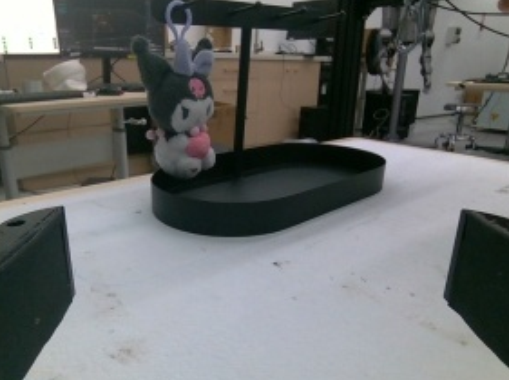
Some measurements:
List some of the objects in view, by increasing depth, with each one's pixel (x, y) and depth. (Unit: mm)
- black and grey plush toy: [180, 95], 353 mm
- black oval tray: [278, 187], 459 mm

